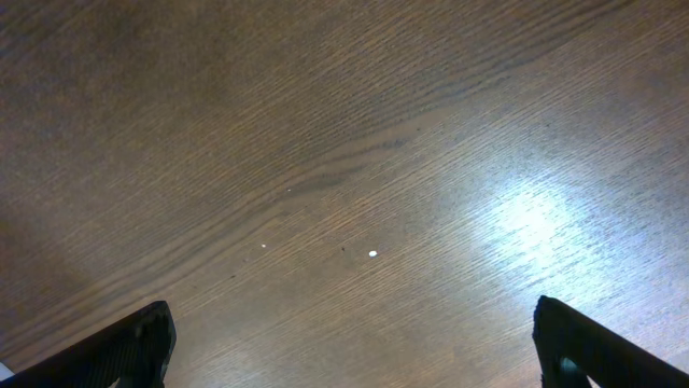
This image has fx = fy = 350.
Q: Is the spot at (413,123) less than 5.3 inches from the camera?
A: No
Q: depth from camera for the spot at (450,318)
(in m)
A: Roughly 0.276 meters from the viewpoint.
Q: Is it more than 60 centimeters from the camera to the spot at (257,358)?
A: No
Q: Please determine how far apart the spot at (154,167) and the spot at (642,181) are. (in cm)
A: Looks like 34.3 centimeters.
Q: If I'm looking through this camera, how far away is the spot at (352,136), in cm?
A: 23.3 centimeters or so.
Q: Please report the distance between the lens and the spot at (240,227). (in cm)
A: I'd say 24.8 centimeters.
